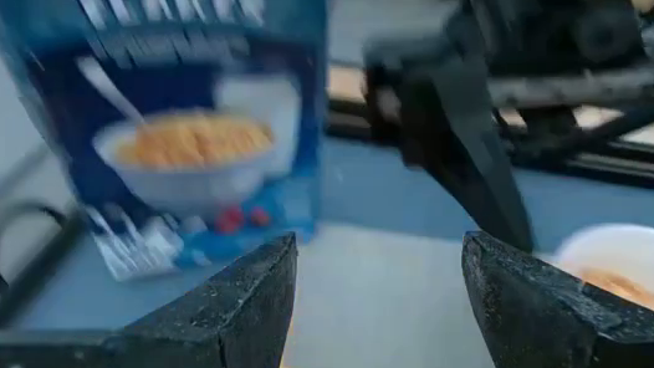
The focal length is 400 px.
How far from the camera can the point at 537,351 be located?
0.071 m

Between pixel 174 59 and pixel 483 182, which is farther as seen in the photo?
pixel 174 59

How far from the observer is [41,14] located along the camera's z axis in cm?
23.9

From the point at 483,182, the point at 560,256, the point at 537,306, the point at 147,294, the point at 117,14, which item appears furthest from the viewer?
the point at 147,294

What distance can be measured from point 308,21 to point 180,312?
253 mm

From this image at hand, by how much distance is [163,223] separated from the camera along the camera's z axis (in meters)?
0.348

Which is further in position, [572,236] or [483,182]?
[572,236]

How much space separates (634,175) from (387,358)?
393 mm

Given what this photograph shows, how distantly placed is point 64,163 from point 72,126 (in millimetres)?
32

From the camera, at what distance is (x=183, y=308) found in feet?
0.219

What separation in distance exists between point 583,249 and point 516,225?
0.798 feet

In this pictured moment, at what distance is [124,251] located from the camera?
35.5 centimetres

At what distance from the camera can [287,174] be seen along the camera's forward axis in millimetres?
353

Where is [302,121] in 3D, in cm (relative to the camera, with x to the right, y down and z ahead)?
(-1.9, -5.1, 32.7)

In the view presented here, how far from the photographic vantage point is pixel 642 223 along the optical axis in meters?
0.437

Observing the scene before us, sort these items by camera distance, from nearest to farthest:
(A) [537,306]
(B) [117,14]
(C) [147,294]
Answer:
(A) [537,306]
(B) [117,14]
(C) [147,294]

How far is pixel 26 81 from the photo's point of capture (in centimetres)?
26.0

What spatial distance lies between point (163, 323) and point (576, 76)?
0.614 feet

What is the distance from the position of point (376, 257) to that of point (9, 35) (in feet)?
1.073

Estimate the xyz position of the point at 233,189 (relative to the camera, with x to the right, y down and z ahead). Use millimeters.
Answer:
(-79, 5, 345)

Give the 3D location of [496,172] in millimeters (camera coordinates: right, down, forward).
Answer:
(61, -4, 141)

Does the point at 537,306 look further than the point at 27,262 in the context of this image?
No

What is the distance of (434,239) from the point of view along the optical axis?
420 millimetres
